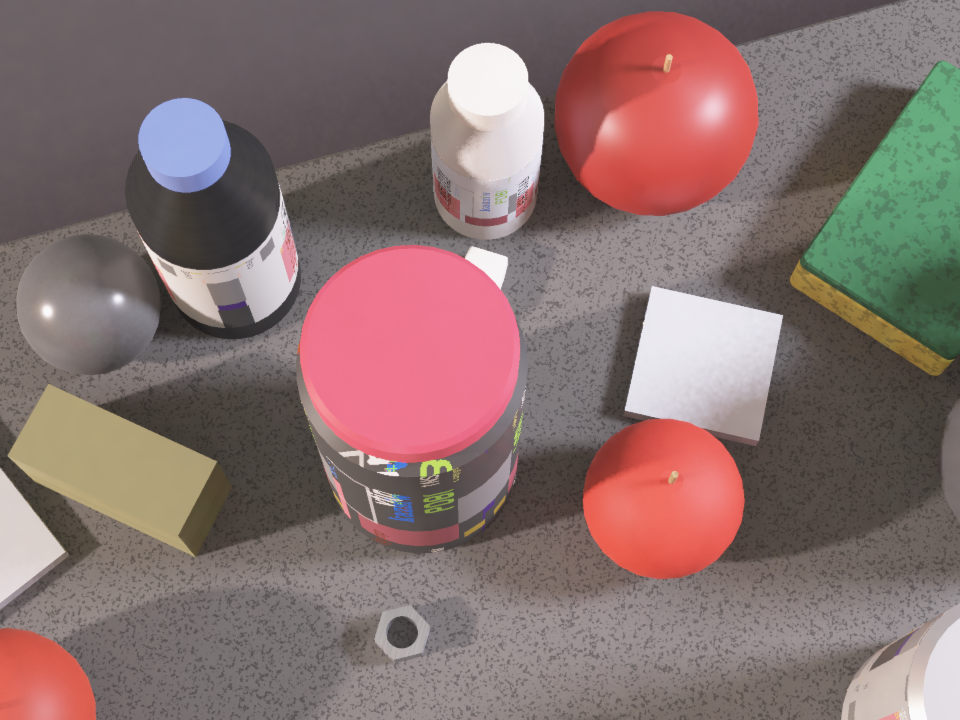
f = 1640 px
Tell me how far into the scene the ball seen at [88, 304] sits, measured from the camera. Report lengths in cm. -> 63.4 cm
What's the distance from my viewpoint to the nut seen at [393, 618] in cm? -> 64.1 cm
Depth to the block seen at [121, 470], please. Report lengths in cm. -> 62.6 cm
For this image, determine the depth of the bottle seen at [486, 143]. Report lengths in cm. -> 62.4 cm
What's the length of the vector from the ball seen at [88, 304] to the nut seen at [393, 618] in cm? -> 17.0 cm
